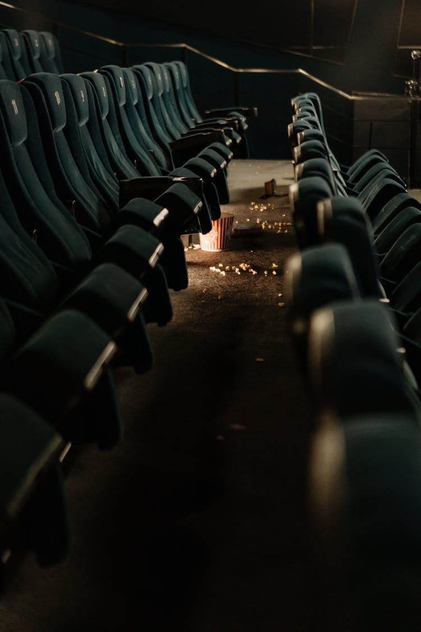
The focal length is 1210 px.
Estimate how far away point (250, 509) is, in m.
3.760
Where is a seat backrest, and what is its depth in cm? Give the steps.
Location: (67, 150)
Endpoints: (38, 72), (98, 233)
Span in pixels = √((98 − 38)² + (233 − 72)²) = 172 px
Physical span ≈ 65.7 cm
Depth = focal length × physical span ÷ span in pixels = 1210 × 65.7 ÷ 172 = 462.2 cm
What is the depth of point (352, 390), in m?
2.541
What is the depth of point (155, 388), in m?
4.529
